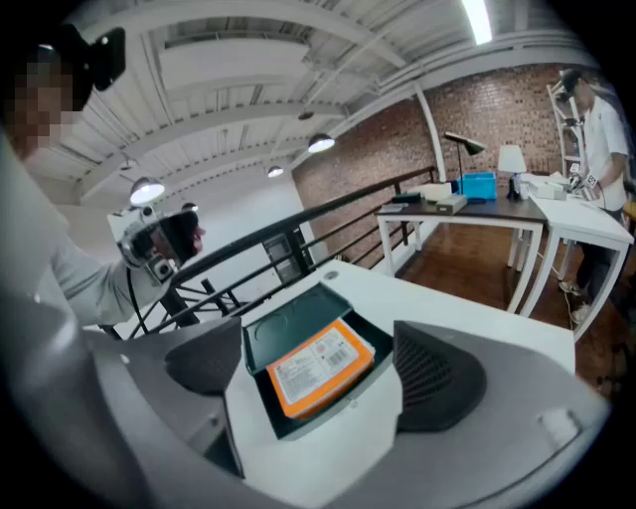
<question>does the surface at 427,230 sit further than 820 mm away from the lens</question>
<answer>Yes</answer>
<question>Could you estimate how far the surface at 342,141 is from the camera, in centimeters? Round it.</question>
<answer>About 378 cm</answer>
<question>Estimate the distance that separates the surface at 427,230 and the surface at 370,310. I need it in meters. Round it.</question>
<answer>About 2.36 m</answer>
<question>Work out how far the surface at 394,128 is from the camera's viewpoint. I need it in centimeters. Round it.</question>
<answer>About 262 cm</answer>
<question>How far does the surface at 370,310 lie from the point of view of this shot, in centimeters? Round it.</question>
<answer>About 33 cm</answer>
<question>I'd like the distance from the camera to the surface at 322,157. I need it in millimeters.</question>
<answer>About 4611 mm</answer>
